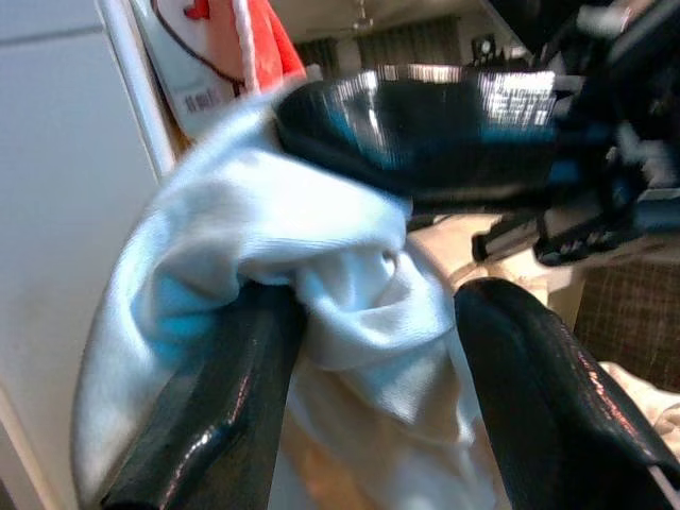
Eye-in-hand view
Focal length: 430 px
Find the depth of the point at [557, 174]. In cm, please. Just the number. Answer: 10.3
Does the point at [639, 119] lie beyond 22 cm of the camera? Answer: No
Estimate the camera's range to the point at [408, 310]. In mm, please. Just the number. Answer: 90
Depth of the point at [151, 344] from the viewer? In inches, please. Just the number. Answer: 3.2
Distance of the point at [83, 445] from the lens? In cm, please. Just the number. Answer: 7.2
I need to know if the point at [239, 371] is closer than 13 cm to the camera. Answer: Yes
